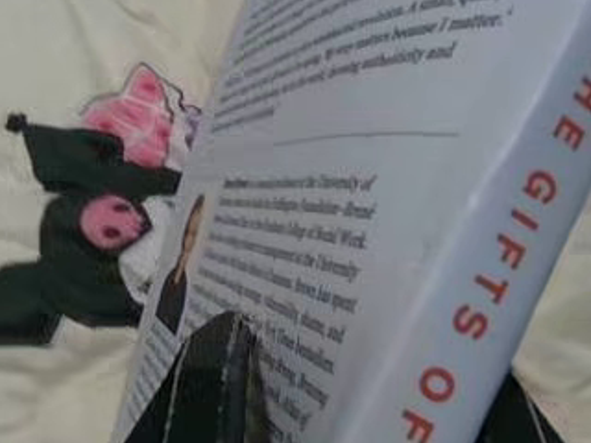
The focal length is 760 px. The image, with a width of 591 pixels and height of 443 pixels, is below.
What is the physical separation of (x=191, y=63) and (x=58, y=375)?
248 mm

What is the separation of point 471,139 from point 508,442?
0.102 ft

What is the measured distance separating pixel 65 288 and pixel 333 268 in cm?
35.2

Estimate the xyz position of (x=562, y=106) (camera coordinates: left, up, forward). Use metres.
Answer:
(-0.026, 0.011, 0.075)

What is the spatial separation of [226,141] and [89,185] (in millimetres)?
306

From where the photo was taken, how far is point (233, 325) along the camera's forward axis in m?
0.107

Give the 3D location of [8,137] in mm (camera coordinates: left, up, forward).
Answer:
(192, 56, 508)

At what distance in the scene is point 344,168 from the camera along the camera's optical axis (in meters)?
0.115

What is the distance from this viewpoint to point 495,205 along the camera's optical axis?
0.073 metres

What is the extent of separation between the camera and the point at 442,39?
10.5 cm

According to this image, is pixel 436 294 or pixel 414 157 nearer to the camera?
pixel 436 294

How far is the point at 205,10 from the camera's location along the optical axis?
22.12 inches

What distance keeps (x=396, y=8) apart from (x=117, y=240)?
1.132ft

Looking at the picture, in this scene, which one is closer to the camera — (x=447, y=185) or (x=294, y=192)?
(x=447, y=185)

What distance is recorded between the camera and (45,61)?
1.775 ft

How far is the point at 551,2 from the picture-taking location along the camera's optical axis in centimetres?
8.2

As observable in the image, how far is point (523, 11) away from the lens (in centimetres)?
8.7

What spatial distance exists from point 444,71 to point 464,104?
1.3 centimetres

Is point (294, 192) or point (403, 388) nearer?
point (403, 388)

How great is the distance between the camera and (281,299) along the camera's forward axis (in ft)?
0.377

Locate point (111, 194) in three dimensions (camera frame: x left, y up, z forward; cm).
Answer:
(11.3, 1.6, 46.7)

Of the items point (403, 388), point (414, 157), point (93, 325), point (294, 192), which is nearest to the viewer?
point (403, 388)

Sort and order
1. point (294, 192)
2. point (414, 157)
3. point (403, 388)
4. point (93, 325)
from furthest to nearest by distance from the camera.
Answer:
point (93, 325)
point (294, 192)
point (414, 157)
point (403, 388)
